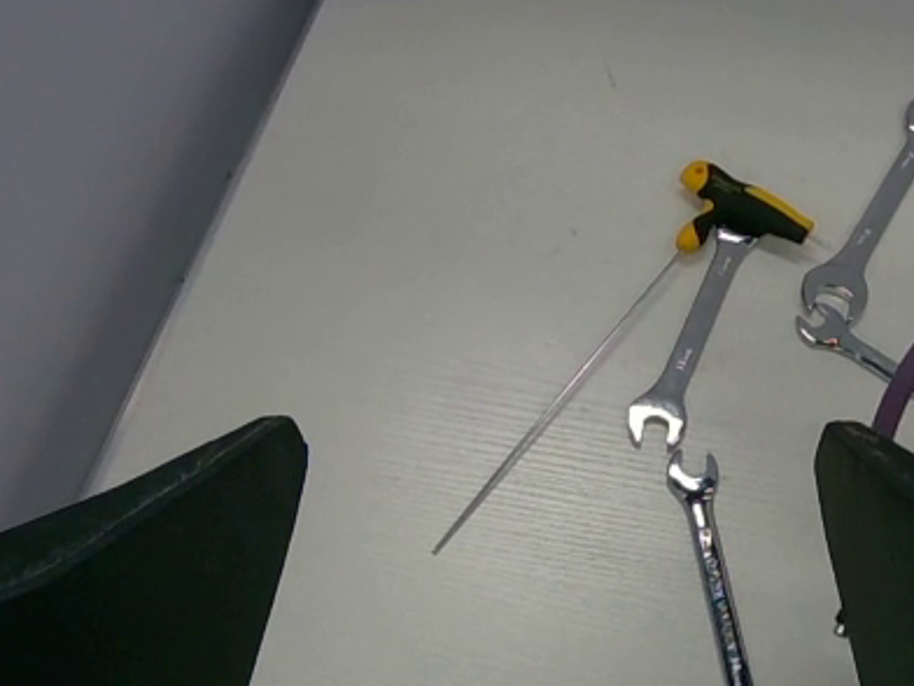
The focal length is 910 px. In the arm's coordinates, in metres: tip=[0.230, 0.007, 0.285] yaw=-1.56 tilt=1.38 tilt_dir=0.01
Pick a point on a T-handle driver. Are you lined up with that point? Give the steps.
T-handle driver: pixel (740, 204)
Spot straight below the gripper: (573, 677)
Error right in the picture: about 0.087 m
Error up in the picture: about 0.235 m
Picture right, in the arm's axes = (cos(yaw), sin(yaw)) = (cos(-1.56), sin(-1.56)) = (0.011, -1.000)
Picture up, in the arm's axes = (-sin(yaw), cos(yaw)) = (1.000, 0.011)
Move = error right * picture right + error up * picture up = 0.087 * (0.011, -1.000) + 0.235 * (1.000, 0.011) = (0.236, -0.084) m
Target = tip + move = (0.230, 0.007) + (0.236, -0.084) = (0.466, -0.077) m
Length of the move = sqrt(0.236^2 + (-0.084)^2) = 0.251 m
Lined up (within 0.02 m)? 0.251 >= 0.02, so no
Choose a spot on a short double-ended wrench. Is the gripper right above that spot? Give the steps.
Short double-ended wrench: pixel (719, 610)
Spot straight below the gripper: (573, 677)
Error right in the picture: about 0.064 m
Error up in the picture: about 0.028 m
Picture right, in the arm's axes = (cos(yaw), sin(yaw)) = (cos(-1.56), sin(-1.56)) = (0.011, -1.000)
Picture up, in the arm's axes = (-sin(yaw), cos(yaw)) = (1.000, 0.011)
Move = error right * picture right + error up * picture up = 0.064 * (0.011, -1.000) + 0.028 * (1.000, 0.011) = (0.029, -0.064) m
Target = tip + move = (0.230, 0.007) + (0.029, -0.064) = (0.259, -0.057) m
Length of the move = sqrt(0.029^2 + (-0.064)^2) = 0.070 m
Lined up (within 0.02 m)? 0.070 >= 0.02, so no
